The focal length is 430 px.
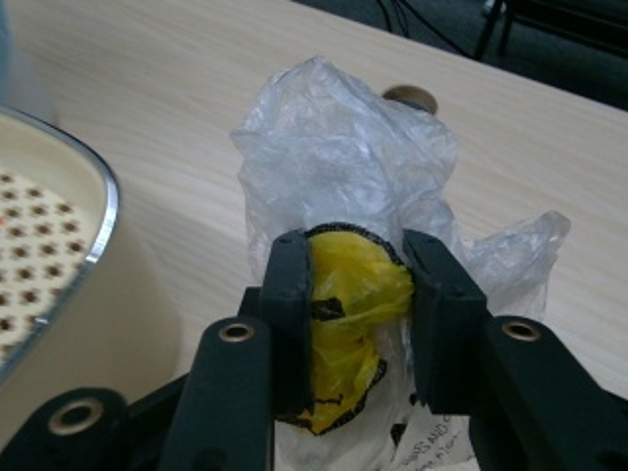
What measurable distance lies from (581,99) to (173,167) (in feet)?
1.164

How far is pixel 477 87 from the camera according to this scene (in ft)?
1.247

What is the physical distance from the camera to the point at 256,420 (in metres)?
0.053

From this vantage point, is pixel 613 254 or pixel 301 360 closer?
pixel 301 360

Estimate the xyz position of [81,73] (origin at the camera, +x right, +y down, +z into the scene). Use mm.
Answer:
(-213, -148, 388)

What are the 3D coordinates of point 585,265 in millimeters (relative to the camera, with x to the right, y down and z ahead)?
(186, 21, 288)

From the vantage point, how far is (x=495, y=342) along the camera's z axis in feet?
0.226

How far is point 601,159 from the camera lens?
0.337m

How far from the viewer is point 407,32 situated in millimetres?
1447

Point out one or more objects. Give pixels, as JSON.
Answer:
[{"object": "crumpled clear plastic wrapper", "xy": [344, 167]}]

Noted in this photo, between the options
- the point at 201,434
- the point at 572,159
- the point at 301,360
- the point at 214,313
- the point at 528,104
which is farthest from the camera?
the point at 528,104

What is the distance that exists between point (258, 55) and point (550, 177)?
27.7 centimetres

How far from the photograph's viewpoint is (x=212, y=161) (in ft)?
1.098

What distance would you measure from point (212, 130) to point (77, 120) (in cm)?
11.6

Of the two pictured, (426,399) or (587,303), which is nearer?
(426,399)

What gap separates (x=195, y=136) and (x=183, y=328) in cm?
16.3

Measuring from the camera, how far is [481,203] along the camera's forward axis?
1.033ft

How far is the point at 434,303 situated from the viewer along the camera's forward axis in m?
0.077
